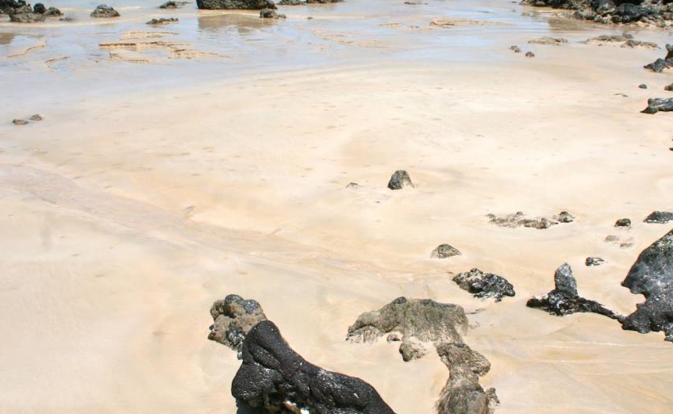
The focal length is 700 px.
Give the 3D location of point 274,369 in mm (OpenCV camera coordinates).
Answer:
(-246, 661, 2896)

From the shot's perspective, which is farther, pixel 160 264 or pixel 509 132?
pixel 509 132

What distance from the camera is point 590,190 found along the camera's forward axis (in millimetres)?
5793

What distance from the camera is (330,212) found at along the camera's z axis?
5.51 meters

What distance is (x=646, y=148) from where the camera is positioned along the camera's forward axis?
6.93m

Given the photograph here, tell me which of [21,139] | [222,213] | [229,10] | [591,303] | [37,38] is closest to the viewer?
[591,303]

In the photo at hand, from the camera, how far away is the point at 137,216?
5.54 meters

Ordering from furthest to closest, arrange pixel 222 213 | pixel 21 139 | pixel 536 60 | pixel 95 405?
pixel 536 60 > pixel 21 139 > pixel 222 213 > pixel 95 405

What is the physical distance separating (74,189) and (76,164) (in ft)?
2.18

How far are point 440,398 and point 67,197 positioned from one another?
3.92 meters

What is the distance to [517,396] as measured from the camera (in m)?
3.29

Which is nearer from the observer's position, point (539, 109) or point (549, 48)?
point (539, 109)

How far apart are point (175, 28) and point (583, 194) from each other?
11.3m

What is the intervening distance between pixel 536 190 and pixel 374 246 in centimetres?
170

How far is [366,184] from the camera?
6056 mm

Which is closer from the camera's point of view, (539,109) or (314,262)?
(314,262)

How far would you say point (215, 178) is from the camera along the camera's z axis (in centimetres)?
626

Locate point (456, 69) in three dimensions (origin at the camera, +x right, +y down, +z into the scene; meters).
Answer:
(1.84, -2.10, 10.53)

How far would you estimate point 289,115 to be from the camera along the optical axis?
26.7ft

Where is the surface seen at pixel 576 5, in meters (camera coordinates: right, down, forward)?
(6.97, -5.87, 19.73)

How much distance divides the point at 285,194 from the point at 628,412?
3.40 m

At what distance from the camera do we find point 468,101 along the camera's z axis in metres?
8.64

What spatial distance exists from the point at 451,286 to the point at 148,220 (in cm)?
246
